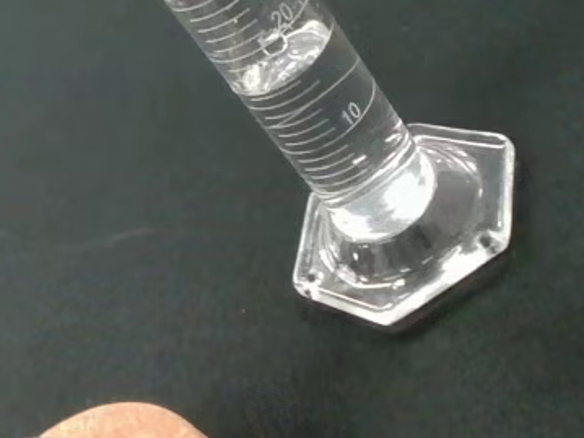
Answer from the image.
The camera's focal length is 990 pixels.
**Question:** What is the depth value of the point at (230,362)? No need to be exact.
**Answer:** The depth is 25 centimeters.

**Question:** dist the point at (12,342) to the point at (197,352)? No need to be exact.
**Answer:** That's roughly 8 centimeters.

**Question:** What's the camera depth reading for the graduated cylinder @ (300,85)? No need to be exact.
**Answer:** 21 centimeters, roughly.

